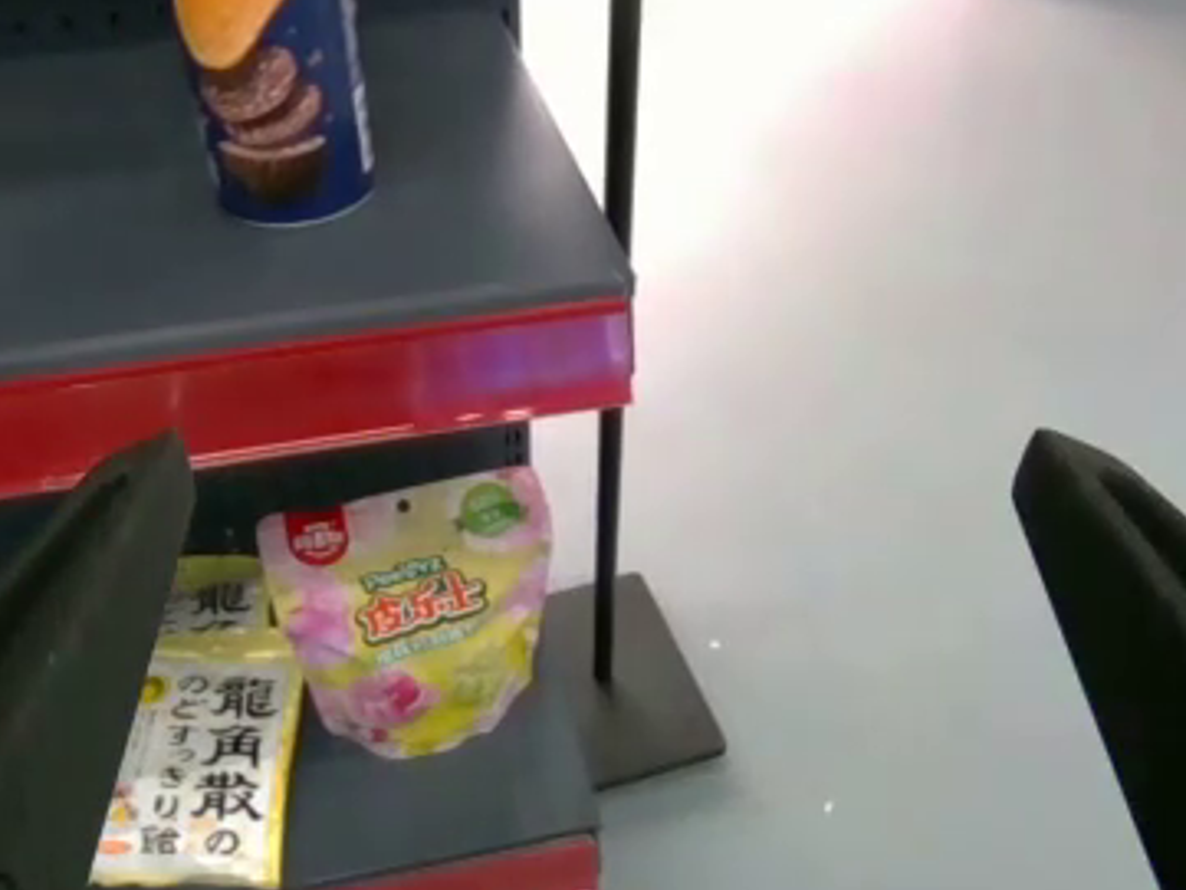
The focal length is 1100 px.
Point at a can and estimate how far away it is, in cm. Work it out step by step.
Location: (274, 123)
Endpoints: (191, 75), (357, 53)
Span in the image = sqrt((357 - 191)^2 + (75 - 53)^2) = 167 px
Actual span: about 6.1 cm
Depth = focal length * actual span / span in the image = 1100 * 6.1 / 167 = 40.2 cm
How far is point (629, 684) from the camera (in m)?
1.38
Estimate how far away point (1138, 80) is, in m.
2.56
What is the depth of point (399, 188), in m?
0.46
